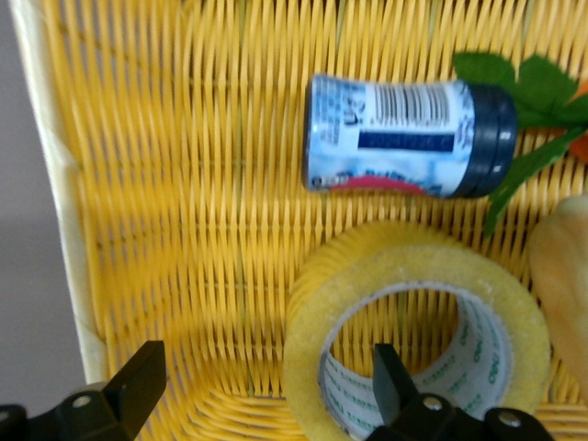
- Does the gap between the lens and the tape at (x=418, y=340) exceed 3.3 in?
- yes
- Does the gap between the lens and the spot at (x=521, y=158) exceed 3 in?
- yes
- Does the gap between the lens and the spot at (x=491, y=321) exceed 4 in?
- yes
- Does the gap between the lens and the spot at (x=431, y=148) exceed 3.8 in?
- yes
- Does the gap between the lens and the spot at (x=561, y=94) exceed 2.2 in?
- yes
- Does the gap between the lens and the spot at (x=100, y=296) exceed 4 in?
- yes
